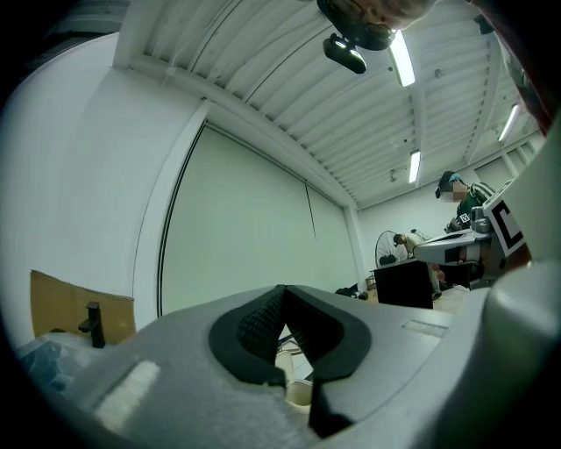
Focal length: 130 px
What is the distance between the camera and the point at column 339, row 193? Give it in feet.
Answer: 9.4
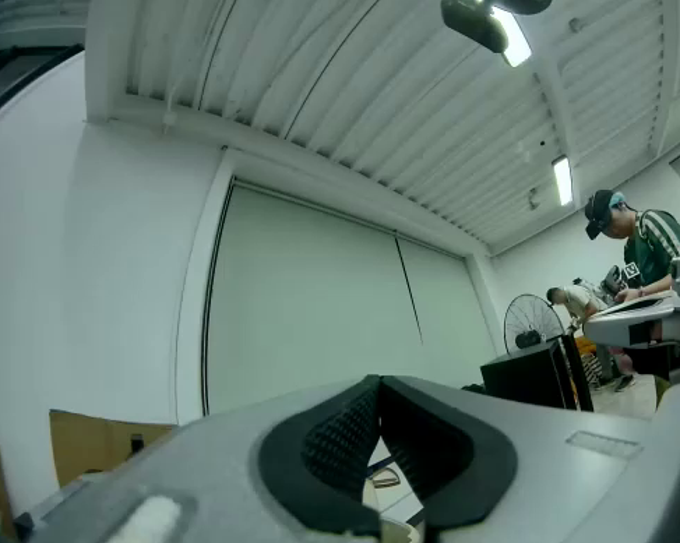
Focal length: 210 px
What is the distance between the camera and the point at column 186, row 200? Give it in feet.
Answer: 3.6
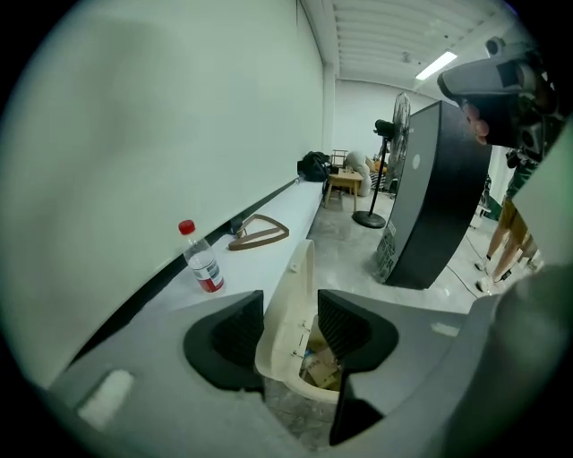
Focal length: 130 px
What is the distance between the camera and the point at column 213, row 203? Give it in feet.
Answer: 1.3
